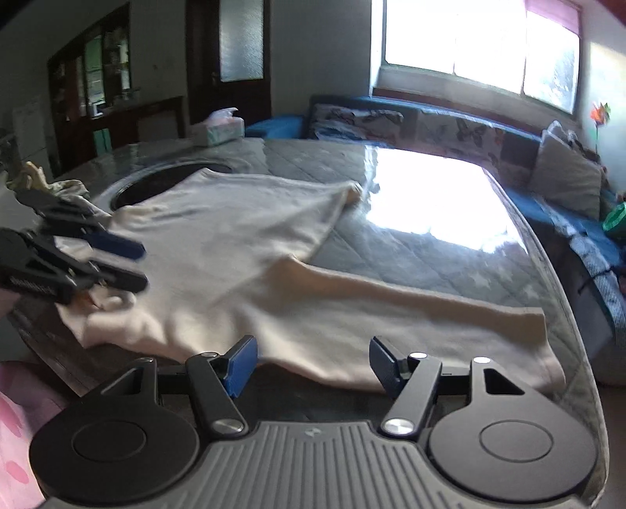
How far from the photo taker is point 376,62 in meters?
1.881

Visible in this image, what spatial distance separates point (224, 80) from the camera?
7.411 feet

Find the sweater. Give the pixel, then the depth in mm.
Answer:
[235, 266], 251 mm

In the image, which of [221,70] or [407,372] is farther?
[221,70]

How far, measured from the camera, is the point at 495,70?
1.818 meters

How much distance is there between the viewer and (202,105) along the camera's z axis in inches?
91.96

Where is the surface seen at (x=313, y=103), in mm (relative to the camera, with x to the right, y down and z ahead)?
(8, -1199, 1859)

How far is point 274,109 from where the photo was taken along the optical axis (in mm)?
2063

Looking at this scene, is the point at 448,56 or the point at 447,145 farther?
the point at 448,56

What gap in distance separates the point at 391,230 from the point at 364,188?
130 millimetres

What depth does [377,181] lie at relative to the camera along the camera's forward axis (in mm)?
454

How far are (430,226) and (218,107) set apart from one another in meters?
2.741

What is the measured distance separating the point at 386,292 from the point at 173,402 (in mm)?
171

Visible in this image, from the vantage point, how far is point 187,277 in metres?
0.241

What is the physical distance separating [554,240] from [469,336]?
1.525 m

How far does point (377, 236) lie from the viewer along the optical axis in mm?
314

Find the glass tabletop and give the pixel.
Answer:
[430,204]

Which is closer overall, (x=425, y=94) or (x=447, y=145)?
(x=447, y=145)

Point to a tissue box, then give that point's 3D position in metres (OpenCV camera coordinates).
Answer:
(217,131), at (-0.241, -0.353, 0.656)

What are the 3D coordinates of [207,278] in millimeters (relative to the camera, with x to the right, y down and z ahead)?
(-89, 7, 237)
